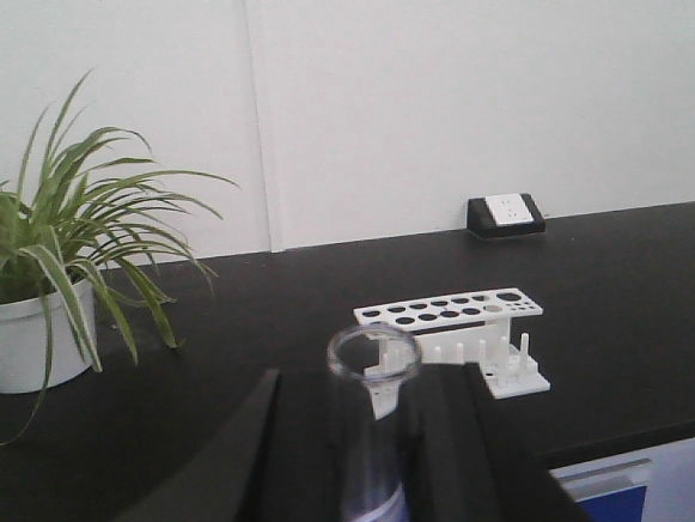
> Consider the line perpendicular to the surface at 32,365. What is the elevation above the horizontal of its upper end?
8°
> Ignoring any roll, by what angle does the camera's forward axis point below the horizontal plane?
21°
